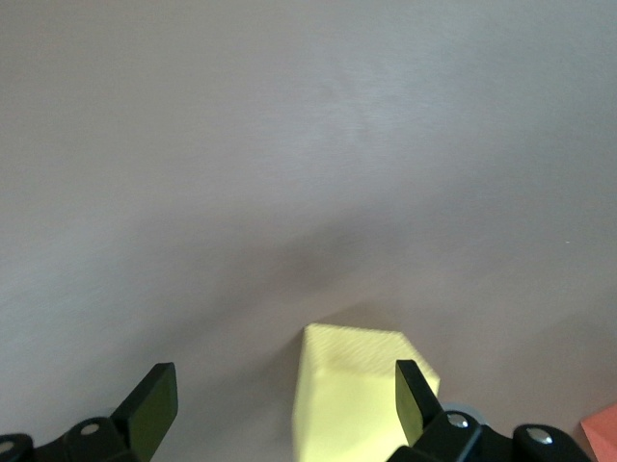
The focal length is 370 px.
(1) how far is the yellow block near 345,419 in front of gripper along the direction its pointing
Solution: 0.01 metres
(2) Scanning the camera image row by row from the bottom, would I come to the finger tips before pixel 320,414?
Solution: no
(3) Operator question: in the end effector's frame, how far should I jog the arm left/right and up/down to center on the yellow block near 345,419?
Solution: 0.03 metres right / 0.03 metres down
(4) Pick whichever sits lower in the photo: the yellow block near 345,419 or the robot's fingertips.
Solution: the yellow block near 345,419
